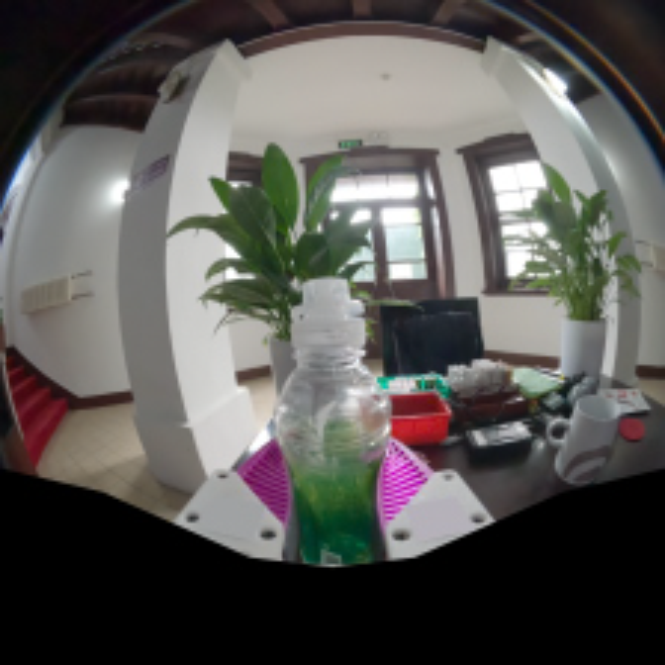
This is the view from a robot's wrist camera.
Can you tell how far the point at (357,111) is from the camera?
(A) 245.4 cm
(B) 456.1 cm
A

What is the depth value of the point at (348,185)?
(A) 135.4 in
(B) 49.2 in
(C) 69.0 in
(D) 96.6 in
A

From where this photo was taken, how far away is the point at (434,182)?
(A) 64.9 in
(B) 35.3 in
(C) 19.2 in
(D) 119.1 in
D

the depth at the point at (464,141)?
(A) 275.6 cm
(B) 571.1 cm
A

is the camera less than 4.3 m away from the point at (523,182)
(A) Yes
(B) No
A

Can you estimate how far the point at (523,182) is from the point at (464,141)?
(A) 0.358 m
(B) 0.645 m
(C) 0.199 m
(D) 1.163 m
D

